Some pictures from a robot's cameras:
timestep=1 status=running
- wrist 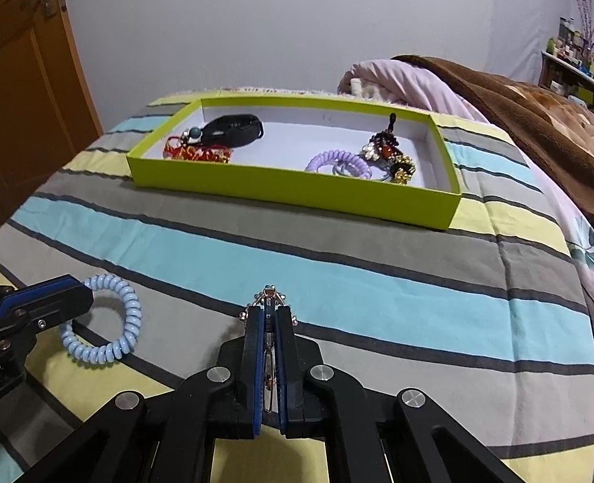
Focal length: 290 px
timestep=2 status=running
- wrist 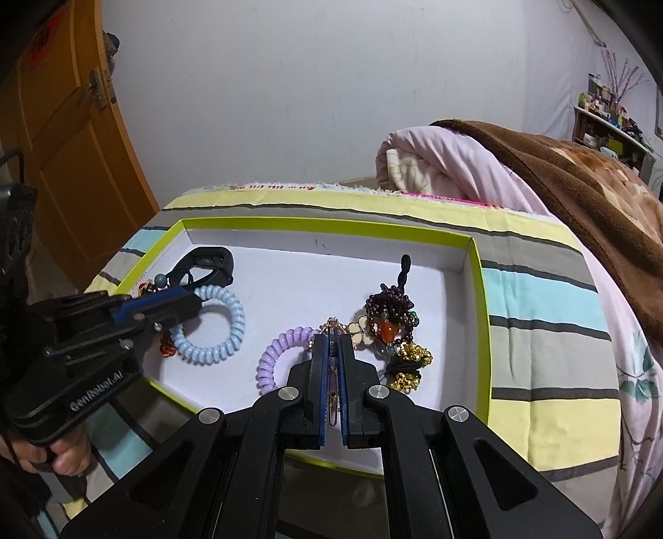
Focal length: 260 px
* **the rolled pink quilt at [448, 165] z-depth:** 39 cm
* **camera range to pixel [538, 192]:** 30 cm
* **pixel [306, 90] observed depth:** 87 cm
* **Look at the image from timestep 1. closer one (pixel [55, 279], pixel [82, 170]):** Pixel [55, 279]
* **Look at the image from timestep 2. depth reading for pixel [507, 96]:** 90 cm
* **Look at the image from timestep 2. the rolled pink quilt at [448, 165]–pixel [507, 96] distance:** 126 cm
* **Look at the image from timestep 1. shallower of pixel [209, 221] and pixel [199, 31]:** Pixel [209, 221]
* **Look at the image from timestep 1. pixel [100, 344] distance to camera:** 14 cm
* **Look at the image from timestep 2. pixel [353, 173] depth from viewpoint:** 119 cm
